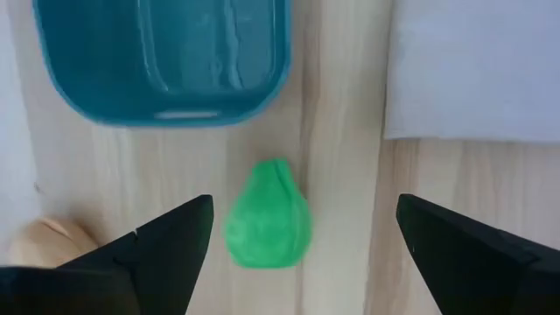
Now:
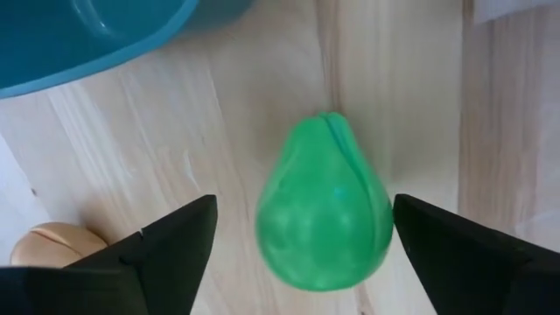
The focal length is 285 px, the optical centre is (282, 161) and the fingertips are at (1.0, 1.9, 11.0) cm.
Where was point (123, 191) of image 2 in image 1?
[126, 196]
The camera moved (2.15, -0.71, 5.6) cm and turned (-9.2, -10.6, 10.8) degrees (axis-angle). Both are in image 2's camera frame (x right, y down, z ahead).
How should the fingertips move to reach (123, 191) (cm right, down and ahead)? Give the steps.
Match in image 1: (126, 196)
Lens distortion: small
Without the rotation = (126, 196) rotated by (9.2, 10.6, -10.8) degrees = (194, 171)
Disparity in x = 194 − 123 = 71 px
Pixels from centre = 194 − 282 = -88 px
Depth = (focal length × move right − pixels from centre × move ahead) / disparity = (285 × 2.15 − (-88) × 5.6) / 71 = (612.75 − (-492.8)) / 71 = 1105.55 / 71 = 15.6 cm
Right of the camera = (x − centre x) × depth / focal length = (123 − 282) × 15.6 / 285 = -8.7 cm
Down from the camera = (y − centre y) × depth / focal length = (191 − 161) × 15.6 / 285 = 1.6 cm
From the fingertips = (right, down, depth) − fingertips = (-8.7, 1.6, 15.6) − (1.0, 1.9, 11.0) = (-9.7, -0.3, 4.6) cm
Would the fingertips close on that exact spot? no
